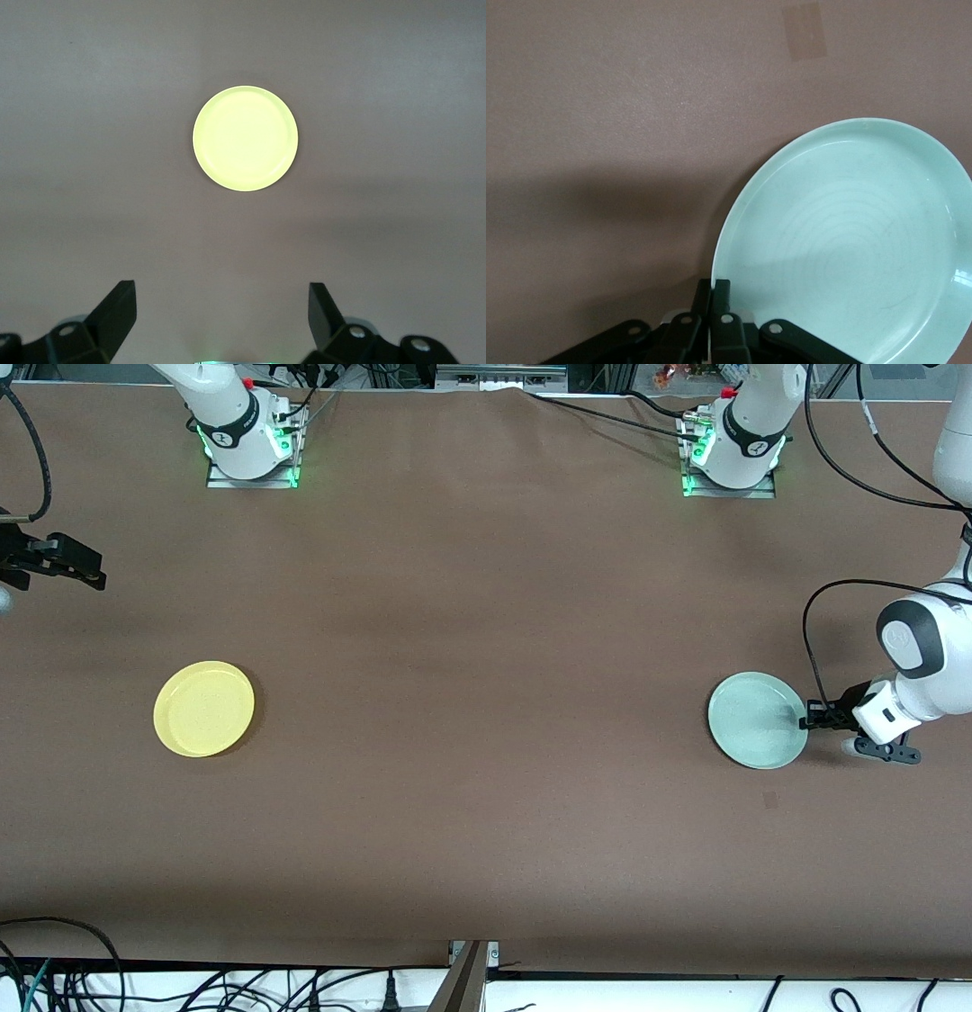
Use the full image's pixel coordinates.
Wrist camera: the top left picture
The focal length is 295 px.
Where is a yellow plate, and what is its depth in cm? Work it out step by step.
Pixel: (246, 138)
Edge pixels: (193, 139), (298, 139)
Size in the image = 298 - 193 = 105 px
Actual size ≈ 18.7 cm
Distance from the camera = focal length * actual size / size in the image = 295 * 18.7 / 105 = 52.5 cm
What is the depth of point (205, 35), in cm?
49.9
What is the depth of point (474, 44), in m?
0.498
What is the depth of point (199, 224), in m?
0.572
